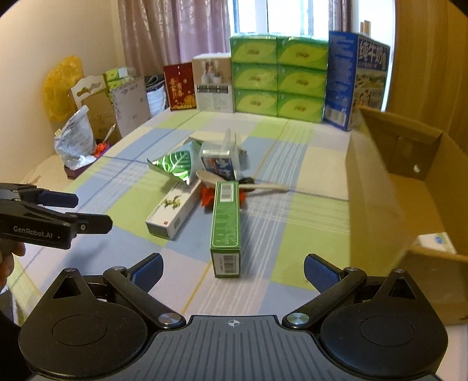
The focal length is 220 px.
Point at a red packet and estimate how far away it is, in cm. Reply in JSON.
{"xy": [177, 76], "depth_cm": 59.5}
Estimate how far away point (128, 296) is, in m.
0.064
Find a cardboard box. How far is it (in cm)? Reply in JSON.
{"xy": [225, 246], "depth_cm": 21.0}
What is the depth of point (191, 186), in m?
0.339
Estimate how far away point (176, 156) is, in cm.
34.8
